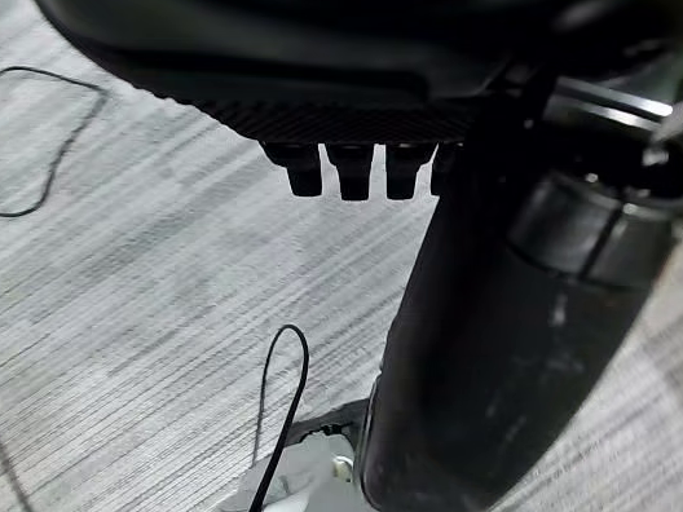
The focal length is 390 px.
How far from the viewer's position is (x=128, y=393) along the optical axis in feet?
2.00

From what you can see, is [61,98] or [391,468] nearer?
[391,468]

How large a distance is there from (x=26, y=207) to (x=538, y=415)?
0.79 meters

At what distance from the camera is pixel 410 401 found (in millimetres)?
69

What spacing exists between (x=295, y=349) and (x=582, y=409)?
17.25 inches

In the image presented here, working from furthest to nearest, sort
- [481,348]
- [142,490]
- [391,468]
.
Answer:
[142,490], [391,468], [481,348]

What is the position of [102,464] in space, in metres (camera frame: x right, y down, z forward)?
(-0.339, 0.300, 0.599)

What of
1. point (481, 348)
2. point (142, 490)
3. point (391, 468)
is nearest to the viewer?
point (481, 348)

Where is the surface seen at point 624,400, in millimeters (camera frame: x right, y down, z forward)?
(423, 216, 552)

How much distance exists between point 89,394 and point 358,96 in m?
0.70

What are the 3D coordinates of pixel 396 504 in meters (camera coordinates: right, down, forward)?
(0.012, 0.052, 0.081)

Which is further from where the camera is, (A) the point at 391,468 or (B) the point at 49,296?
(B) the point at 49,296

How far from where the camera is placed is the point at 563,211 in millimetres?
45

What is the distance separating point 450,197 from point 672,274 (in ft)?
2.32

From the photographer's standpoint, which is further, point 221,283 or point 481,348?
point 221,283

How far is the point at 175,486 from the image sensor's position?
1.931ft

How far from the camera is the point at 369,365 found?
23.11 inches

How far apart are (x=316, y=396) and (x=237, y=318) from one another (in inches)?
6.53

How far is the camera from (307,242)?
61.8 centimetres

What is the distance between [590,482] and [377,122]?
693mm

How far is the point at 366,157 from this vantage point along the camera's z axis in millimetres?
165

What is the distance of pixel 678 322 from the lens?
558 mm

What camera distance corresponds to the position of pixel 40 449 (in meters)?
0.61
